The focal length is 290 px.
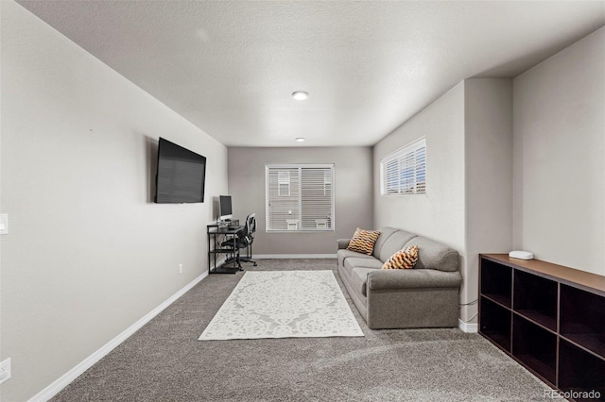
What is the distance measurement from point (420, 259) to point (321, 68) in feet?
7.36

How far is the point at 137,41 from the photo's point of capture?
2072 millimetres

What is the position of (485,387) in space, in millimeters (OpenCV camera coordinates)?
(1250, 1275, 1967)

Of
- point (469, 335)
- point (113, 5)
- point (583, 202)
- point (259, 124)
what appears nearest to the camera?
point (113, 5)

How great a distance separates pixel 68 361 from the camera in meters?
2.05

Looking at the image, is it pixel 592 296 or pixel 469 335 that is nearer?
pixel 592 296

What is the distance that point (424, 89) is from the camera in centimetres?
303

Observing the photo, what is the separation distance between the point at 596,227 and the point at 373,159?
450 cm

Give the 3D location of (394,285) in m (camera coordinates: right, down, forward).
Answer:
(0.90, 0.82, 2.80)

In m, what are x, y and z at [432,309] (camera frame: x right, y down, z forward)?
(1.28, 1.08, 2.84)

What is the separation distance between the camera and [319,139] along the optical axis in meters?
5.52

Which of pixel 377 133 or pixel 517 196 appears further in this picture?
pixel 377 133

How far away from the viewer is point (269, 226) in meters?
6.50

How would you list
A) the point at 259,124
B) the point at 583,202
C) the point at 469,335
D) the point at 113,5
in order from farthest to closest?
the point at 259,124 > the point at 469,335 > the point at 583,202 > the point at 113,5

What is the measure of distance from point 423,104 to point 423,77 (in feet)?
2.76

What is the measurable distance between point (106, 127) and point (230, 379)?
2.28 m

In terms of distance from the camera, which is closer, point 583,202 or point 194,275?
point 583,202

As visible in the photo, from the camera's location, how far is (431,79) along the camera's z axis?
2.79 m

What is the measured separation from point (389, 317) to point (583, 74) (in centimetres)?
250

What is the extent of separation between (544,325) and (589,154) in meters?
1.26

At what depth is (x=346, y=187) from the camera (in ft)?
21.1

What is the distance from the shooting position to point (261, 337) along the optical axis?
8.84ft

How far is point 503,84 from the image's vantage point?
2.80 meters
